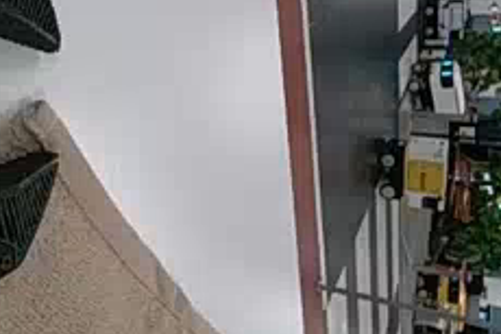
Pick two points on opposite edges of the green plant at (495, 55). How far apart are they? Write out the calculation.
Actual size ≈ 101.3 cm
Edge pixels: (494, 34), (498, 91)
Size in the image = √((498 − 494)² + (91 − 34)²) = 57 px
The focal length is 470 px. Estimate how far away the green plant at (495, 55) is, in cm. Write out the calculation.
Depth = focal length × actual size ÷ size in the image = 470 × 101.3 ÷ 57 = 835.3 cm
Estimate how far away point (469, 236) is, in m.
9.064
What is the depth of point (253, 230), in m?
0.390
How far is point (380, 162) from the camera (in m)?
5.384
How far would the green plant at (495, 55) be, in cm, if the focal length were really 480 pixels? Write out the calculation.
Depth = focal length × actual size ÷ size in the image = 480 × 101.3 ÷ 57 = 853.1 cm
